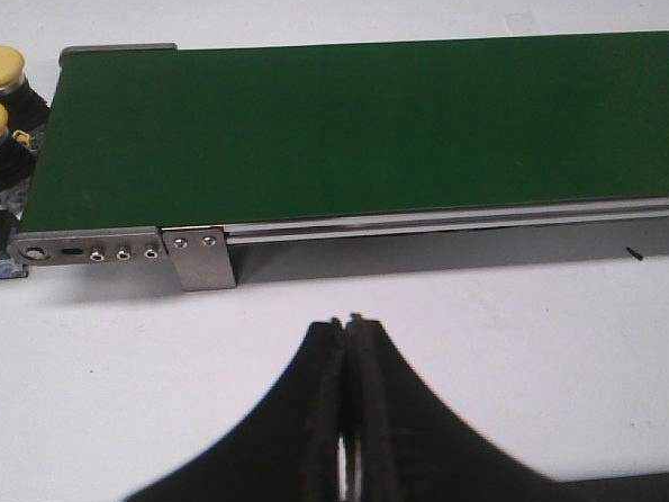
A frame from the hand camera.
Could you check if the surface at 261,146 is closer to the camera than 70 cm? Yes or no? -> yes
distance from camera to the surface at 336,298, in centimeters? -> 36.7 cm
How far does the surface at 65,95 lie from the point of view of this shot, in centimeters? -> 36.1 cm
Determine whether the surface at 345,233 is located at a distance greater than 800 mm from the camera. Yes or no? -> no
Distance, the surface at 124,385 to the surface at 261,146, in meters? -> 0.164 m
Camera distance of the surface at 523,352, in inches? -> 13.7 in
